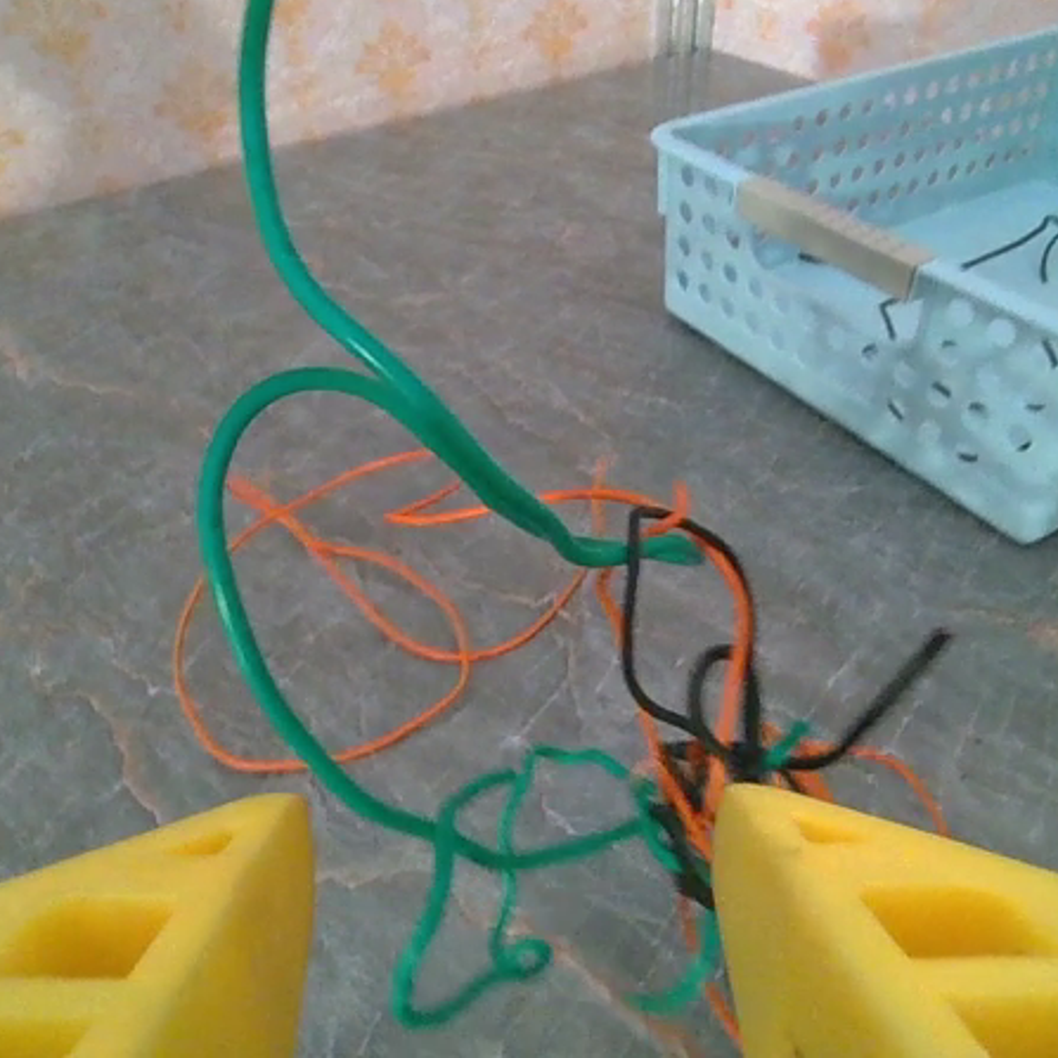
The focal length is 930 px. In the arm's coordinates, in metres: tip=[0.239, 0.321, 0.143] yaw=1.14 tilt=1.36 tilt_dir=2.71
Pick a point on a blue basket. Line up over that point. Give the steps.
Blue basket: pixel (862, 195)
Spot straight below the gripper: below the image
Gap right in the image ≈ 0.174 m
Gap up in the image ≈ 0.394 m
Image right, in the arm's axes = (cos(yaw), sin(yaw)) = (cos(1.14), sin(1.14)) = (0.418, 0.909)
Image up, in the arm's axes = (-sin(yaw), cos(yaw)) = (-0.909, 0.418)
Move = gap right × image right + gap up × image up = 0.174 × (0.418, 0.909) + 0.394 × (-0.909, 0.418) = (-0.285, 0.323) m
Goal = tip + move = (0.239, 0.321) + (-0.285, 0.323) = (-0.046, 0.644) m
Length of the move = √((-0.285)² + 0.323²) = 0.431 m
Lined up before the move (within 0.02 m)? 0.431 ≥ 0.02, so no
